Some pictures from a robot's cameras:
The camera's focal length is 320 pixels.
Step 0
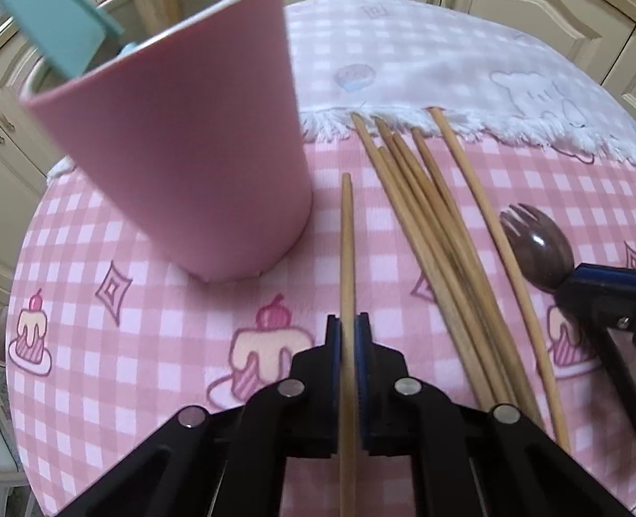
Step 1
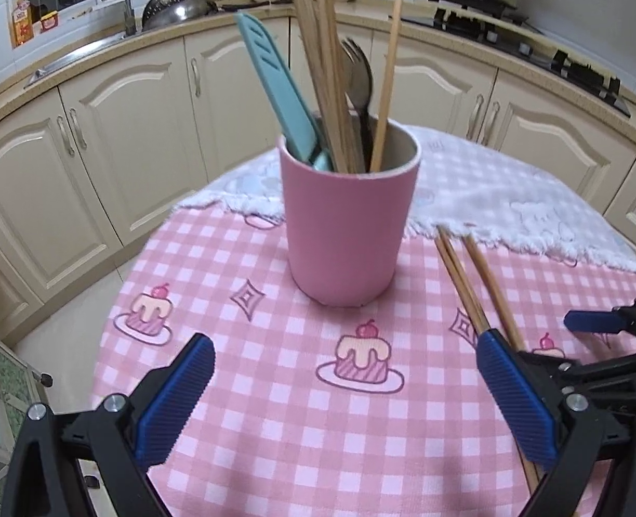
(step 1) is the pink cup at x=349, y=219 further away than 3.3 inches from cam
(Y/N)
Y
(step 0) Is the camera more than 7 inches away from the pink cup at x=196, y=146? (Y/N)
N
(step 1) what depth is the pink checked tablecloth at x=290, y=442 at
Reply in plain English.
The pink checked tablecloth at x=290, y=442 appears at a camera distance of 6.5 inches.
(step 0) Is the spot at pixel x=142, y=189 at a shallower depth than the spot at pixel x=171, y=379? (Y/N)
Y
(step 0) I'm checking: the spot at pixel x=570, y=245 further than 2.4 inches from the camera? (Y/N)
Y
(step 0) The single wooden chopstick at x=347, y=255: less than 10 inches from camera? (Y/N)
Y
